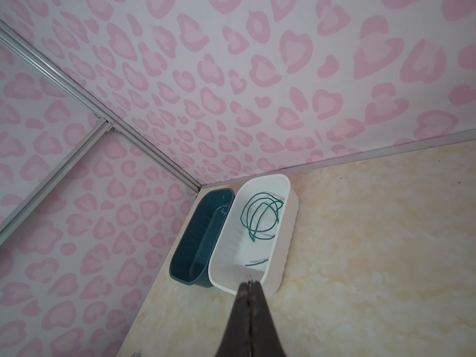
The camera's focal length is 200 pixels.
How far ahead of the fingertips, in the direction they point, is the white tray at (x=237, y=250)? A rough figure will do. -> 0.30 m.
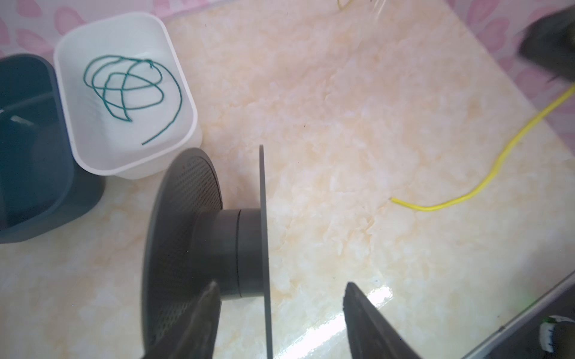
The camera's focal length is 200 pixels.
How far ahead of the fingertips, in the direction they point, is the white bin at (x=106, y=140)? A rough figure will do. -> 0.26 m.
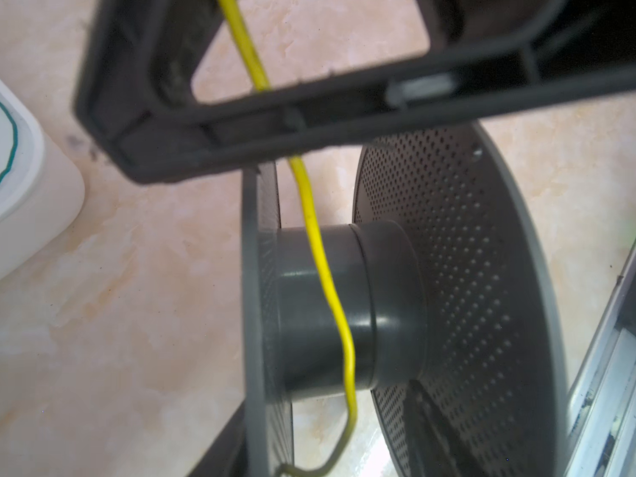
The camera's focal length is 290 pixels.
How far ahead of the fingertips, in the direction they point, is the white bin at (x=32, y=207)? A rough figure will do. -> 0.12 m.
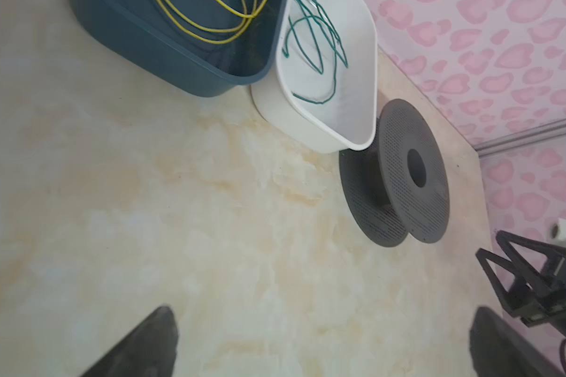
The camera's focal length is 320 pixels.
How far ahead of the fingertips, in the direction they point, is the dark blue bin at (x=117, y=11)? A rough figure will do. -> 0.16 m.
